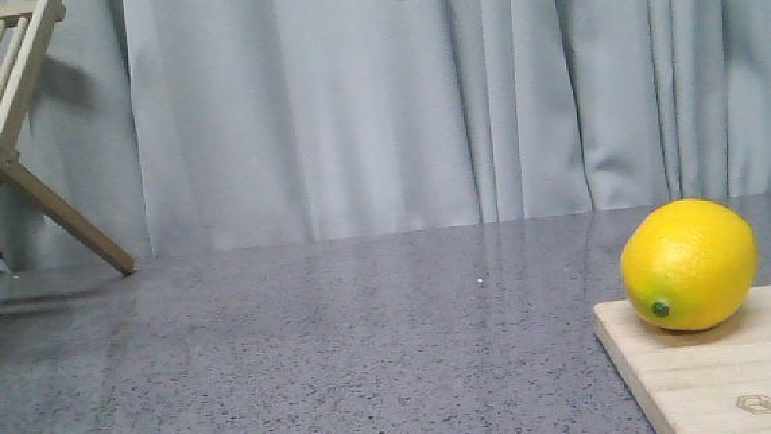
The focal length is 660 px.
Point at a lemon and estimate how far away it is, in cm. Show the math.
Pixel: (690, 259)
Edge pixels: (688, 200), (688, 329)
Span in the image = 329 - 200 = 129 px
Actual span ~ 7.2 cm
Depth = focal length * actual span / span in the image = 660 * 7.2 / 129 = 36.8 cm
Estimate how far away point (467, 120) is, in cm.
71.7
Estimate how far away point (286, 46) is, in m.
0.71
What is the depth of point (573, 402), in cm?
34.6
